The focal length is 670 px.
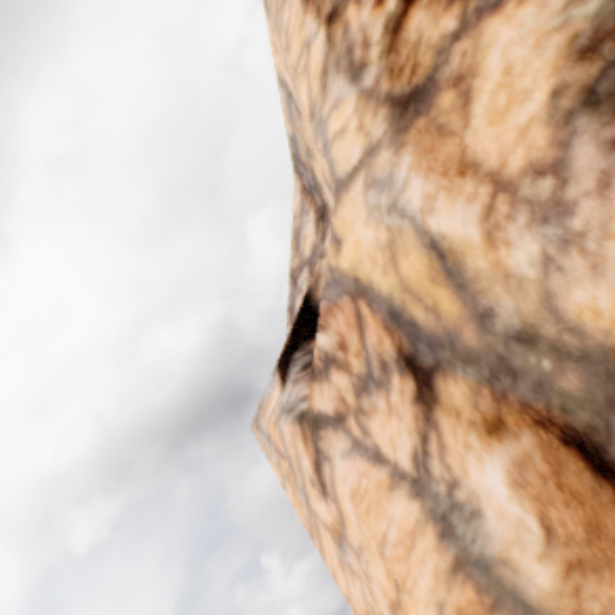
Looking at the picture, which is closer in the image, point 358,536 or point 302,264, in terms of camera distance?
point 358,536

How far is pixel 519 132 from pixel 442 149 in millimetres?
431

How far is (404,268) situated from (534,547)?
1.39 m

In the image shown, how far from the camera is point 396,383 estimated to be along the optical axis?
3816 mm

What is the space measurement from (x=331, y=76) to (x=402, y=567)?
283 cm

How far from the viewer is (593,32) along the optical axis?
8.48 feet

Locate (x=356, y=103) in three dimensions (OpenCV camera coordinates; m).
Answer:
(0.25, -1.11, 3.74)

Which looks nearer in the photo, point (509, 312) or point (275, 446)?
point (509, 312)

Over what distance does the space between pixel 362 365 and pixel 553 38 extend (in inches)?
79.6

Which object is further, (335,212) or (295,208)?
(295,208)

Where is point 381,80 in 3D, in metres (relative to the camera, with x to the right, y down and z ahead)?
(0.37, -1.16, 3.55)

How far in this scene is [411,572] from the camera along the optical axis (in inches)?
149

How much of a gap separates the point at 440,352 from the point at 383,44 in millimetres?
1598

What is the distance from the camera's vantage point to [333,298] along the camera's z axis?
13.7 ft

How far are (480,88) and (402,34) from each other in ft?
2.37

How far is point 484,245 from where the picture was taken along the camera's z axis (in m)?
2.88

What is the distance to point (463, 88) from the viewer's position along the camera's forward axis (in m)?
3.01

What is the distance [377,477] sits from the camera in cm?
419

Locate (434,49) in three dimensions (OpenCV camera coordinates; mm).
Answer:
(562, -1180, 3213)

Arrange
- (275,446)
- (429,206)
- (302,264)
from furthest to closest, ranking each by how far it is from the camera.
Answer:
(302,264), (275,446), (429,206)

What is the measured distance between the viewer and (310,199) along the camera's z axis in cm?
845

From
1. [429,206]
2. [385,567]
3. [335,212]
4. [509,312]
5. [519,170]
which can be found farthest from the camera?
[385,567]

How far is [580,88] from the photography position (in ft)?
8.28
